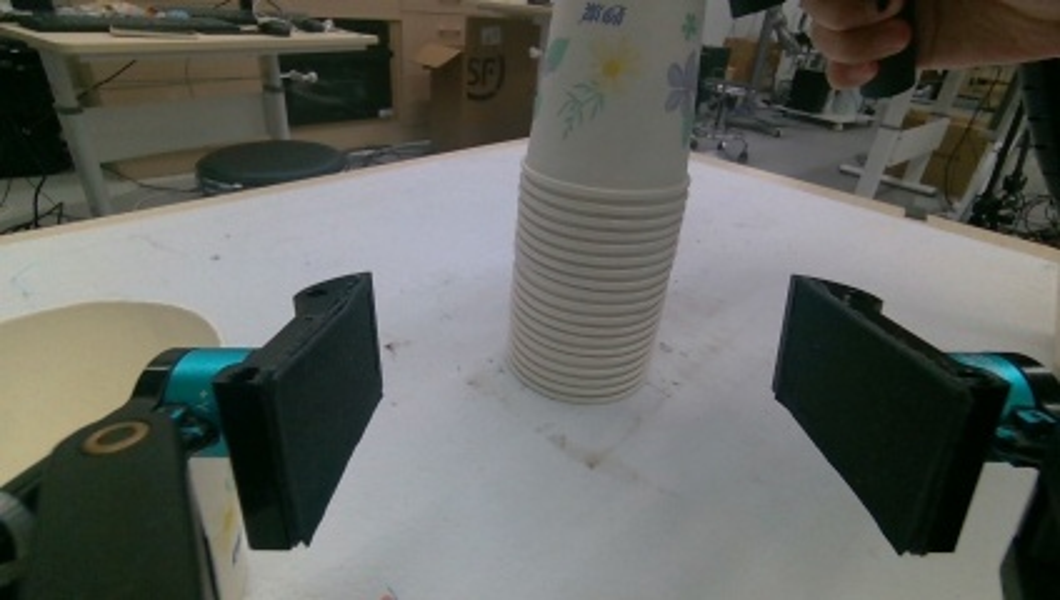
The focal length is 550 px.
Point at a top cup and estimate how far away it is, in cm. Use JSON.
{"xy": [621, 68], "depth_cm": 18.7}
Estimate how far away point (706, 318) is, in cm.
32.5
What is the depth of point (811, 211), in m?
0.52
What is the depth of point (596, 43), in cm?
18.7
